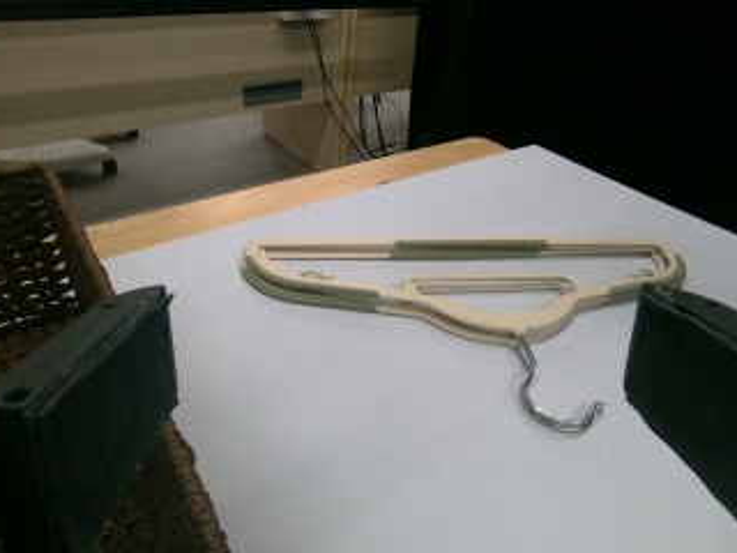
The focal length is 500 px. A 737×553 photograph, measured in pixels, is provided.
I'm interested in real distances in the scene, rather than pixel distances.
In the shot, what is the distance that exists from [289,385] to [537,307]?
22.4 centimetres

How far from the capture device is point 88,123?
4.272ft

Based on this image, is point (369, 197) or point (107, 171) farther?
point (107, 171)

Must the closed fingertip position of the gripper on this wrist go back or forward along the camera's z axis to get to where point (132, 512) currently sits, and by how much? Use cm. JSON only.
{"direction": "forward", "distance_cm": 13.2}

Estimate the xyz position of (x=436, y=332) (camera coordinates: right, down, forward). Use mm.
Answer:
(52, 44, 390)

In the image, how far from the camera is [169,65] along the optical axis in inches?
53.15

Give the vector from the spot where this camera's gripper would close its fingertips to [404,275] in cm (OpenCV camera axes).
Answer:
(2.6, -0.8, 33.3)

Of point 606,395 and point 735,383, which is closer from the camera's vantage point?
point 735,383

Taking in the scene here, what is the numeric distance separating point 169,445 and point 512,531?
199mm

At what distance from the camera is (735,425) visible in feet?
0.236

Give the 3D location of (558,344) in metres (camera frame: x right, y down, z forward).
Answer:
(0.147, 0.053, 0.395)

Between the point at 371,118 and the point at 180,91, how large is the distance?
84.1 centimetres

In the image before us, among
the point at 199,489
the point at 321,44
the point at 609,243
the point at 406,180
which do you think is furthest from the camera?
the point at 321,44

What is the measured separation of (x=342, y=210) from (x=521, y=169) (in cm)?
27.2

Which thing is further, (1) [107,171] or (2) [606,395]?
(1) [107,171]

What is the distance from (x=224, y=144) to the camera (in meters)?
2.092

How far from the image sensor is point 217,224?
20.43 inches

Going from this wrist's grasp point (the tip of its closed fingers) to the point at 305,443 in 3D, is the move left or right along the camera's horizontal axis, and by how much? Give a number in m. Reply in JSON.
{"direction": "left", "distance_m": 0.043}

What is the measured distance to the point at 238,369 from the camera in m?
0.340

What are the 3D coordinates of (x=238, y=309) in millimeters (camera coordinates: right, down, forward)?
(-103, 26, 390)

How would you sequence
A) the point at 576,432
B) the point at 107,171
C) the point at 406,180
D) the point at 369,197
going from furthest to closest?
1. the point at 107,171
2. the point at 406,180
3. the point at 369,197
4. the point at 576,432

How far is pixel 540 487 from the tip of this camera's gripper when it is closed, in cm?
23.3

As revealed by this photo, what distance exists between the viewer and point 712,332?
0.075 metres

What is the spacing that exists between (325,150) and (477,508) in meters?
1.742

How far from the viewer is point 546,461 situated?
0.307 m

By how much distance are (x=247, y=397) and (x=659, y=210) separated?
1.724ft

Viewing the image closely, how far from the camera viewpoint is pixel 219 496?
26.7 centimetres
